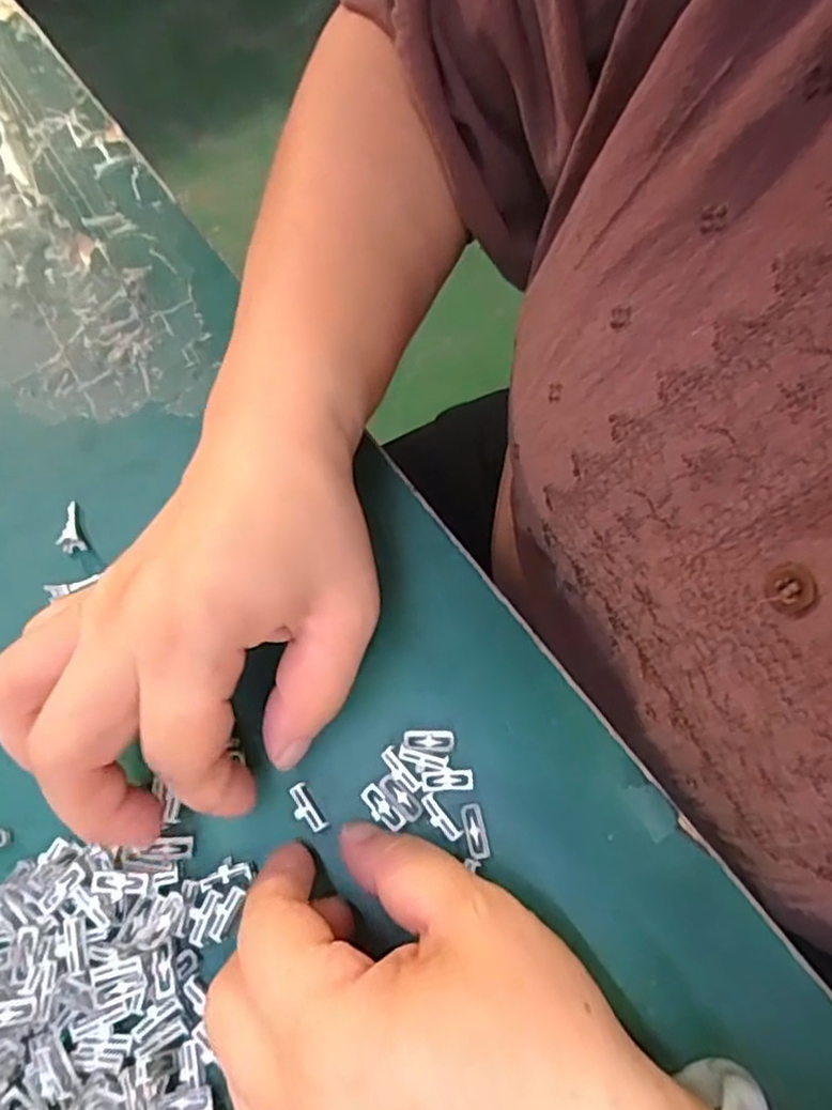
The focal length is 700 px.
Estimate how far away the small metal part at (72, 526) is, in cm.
26.2
